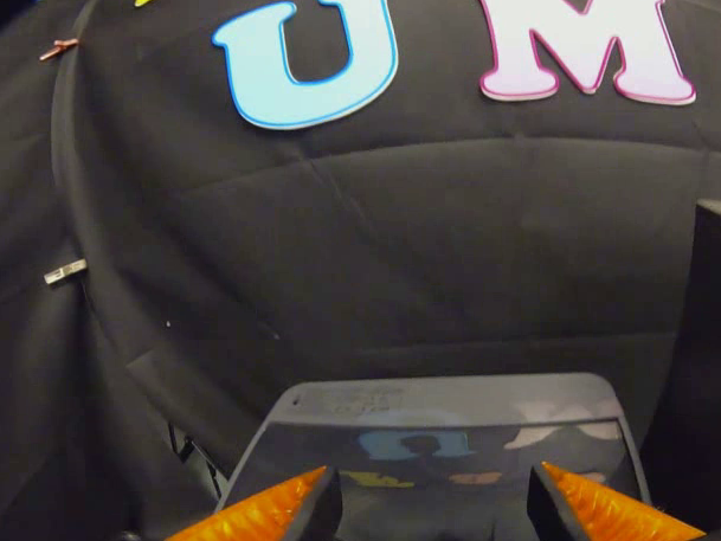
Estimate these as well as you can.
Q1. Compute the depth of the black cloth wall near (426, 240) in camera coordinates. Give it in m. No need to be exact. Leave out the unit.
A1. 0.47

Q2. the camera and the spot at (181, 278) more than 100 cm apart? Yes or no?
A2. No

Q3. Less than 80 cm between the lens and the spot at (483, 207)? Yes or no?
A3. Yes

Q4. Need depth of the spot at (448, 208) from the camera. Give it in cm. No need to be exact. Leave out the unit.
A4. 45

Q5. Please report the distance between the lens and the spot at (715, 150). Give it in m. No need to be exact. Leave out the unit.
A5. 0.32

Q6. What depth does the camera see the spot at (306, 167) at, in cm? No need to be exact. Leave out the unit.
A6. 49

